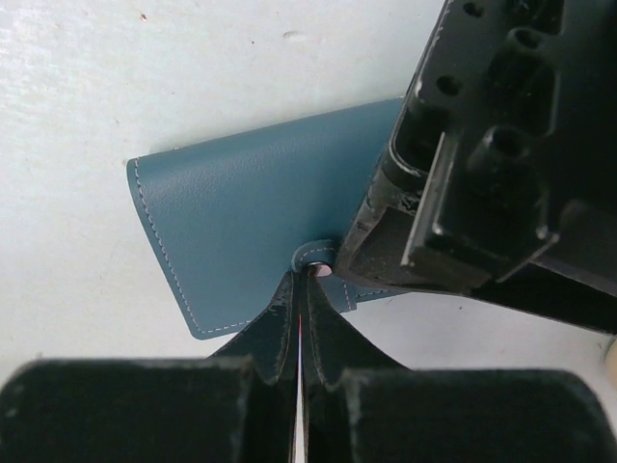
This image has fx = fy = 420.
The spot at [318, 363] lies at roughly 7.3 centimetres from the camera.
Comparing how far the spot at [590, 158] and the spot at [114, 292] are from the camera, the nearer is the spot at [590, 158].
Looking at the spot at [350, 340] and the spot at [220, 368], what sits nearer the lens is the spot at [220, 368].
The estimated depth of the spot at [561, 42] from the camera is 5.4 centimetres.
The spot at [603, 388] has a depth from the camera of 26.7 centimetres.
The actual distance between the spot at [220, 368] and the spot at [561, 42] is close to 5.8 centimetres.
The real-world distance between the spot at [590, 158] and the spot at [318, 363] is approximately 5.1 centimetres.
